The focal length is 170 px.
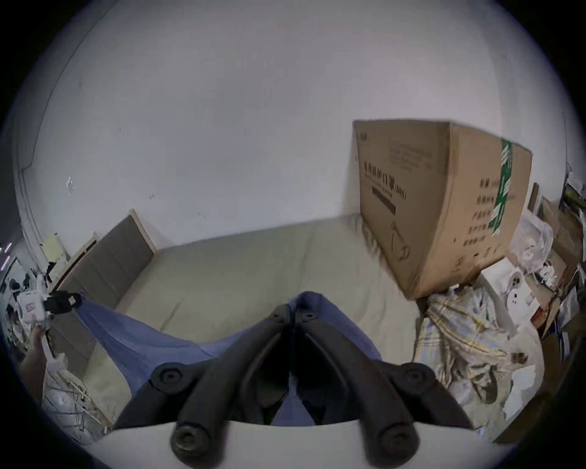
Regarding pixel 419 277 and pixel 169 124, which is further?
pixel 169 124

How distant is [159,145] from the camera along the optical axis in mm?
704

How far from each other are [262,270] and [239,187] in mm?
462

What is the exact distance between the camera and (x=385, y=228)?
1.986 feet

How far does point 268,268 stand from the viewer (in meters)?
0.706

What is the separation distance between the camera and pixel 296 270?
664mm

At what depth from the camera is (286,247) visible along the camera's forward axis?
0.806 meters

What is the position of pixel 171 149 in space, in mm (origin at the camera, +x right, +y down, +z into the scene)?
(-672, -471, 729)

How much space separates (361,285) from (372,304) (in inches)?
3.37

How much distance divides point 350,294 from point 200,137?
97.5cm

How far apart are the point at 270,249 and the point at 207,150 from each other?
603 mm

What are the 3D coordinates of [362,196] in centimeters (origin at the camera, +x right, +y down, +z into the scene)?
(36.8, -20.1, 85.7)

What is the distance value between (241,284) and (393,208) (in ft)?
2.067

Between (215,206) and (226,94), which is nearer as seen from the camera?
(226,94)

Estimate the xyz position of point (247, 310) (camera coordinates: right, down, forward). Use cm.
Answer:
(-15.7, 26.0, 54.3)

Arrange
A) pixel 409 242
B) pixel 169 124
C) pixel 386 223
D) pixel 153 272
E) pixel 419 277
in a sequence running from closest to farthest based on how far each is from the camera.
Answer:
1. pixel 419 277
2. pixel 409 242
3. pixel 386 223
4. pixel 169 124
5. pixel 153 272

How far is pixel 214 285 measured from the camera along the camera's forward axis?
0.677 meters

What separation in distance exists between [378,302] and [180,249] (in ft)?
3.824

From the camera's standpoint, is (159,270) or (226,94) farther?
(159,270)

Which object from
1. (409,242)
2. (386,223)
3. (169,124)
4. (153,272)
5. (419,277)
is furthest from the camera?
(153,272)

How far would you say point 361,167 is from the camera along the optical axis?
0.774 m

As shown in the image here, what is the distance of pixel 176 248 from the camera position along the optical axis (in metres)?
1.029

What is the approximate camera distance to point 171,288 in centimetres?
69.5
